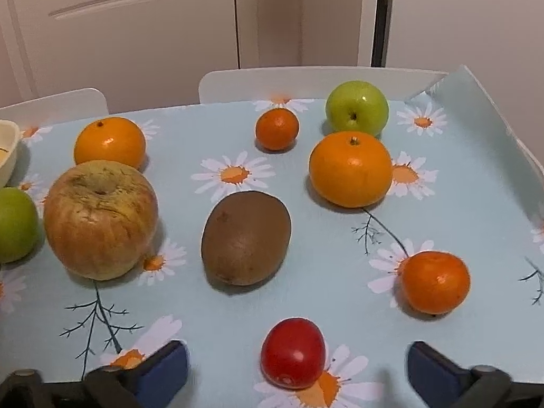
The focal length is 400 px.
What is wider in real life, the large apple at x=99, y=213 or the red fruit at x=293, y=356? the large apple
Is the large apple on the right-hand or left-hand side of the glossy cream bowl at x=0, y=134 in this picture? right
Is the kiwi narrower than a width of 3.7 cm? no
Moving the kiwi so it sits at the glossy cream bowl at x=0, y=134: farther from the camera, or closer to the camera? farther
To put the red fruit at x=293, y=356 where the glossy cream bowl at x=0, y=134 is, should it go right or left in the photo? left
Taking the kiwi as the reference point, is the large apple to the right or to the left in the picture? left
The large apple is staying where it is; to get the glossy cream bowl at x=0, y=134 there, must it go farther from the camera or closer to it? closer
